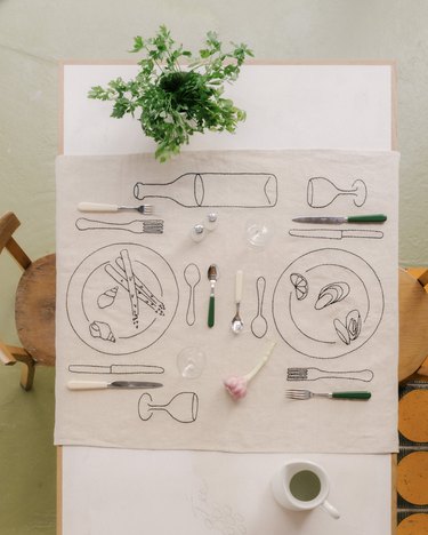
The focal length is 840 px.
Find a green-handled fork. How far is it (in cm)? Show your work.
Position in the image: (328, 394)
Edge pixels: (285, 393), (371, 394)
Size in pixels = sqrt((371 - 285)^2 + (394 - 393)^2) = 86 px
Physical size ≈ 20.0 cm
Distance = focal length * physical size / size in pixels = 840 * 20.0 / 86 = 195.3 cm
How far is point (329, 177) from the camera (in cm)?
201.5
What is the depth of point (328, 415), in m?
1.966
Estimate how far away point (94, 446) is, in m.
1.961
